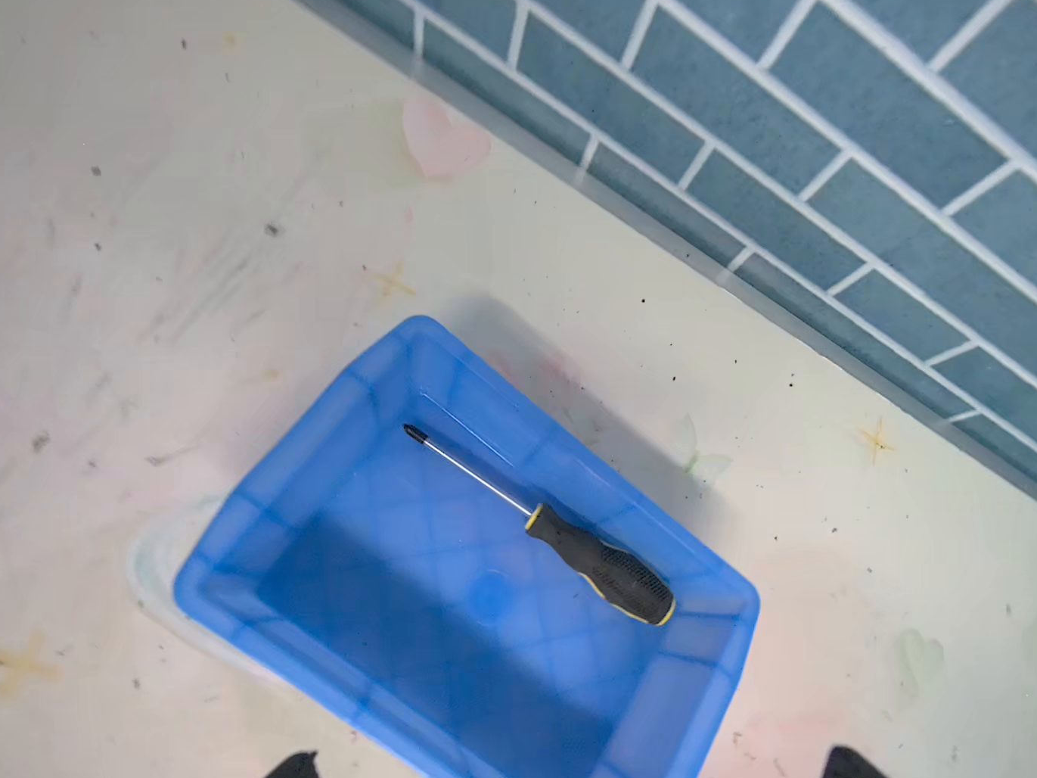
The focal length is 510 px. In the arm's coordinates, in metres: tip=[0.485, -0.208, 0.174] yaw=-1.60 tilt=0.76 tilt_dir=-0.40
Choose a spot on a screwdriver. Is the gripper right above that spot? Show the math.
Screwdriver: pixel (622, 580)
Spot straight below the gripper: (457, 649)
Gap right in the picture ≈ 0.075 m
Gap up in the picture ≈ 0.029 m
Picture right, in the arm's axes = (cos(yaw), sin(yaw)) = (cos(-1.60), sin(-1.60)) = (-0.029, -1.000)
Picture up, in the arm's axes = (-sin(yaw), cos(yaw)) = (1.000, -0.029)
Move = gap right × picture right + gap up × picture up = 0.075 × (-0.029, -1.000) + 0.029 × (1.000, -0.029) = (0.027, -0.076) m
Target = tip + move = (0.485, -0.208) + (0.027, -0.076) = (0.512, -0.284) m
Length of the move = √(0.027² + (-0.076)²) = 0.081 m
Lined up (within 0.02 m)? 0.081 ≥ 0.02, so no
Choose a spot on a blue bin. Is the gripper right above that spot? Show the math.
Blue bin: pixel (366, 571)
Spot straight below the gripper: (457, 649)
Gap right in the picture ≈ -0.043 m
Gap up in the picture ≈ 0.034 m
Picture right, in the arm's axes = (cos(yaw), sin(yaw)) = (cos(-1.60), sin(-1.60)) = (-0.029, -1.000)
Picture up, in the arm's axes = (-sin(yaw), cos(yaw)) = (1.000, -0.029)
Move = gap right × picture right + gap up × picture up = -0.043 × (-0.029, -1.000) + 0.034 × (1.000, -0.029) = (0.035, 0.042) m
Target = tip + move = (0.485, -0.208) + (0.035, 0.042) = (0.520, -0.166) m
Length of the move = √(0.035² + 0.042²) = 0.055 m
Lined up (within 0.02 m)? 0.055 ≥ 0.02, so no
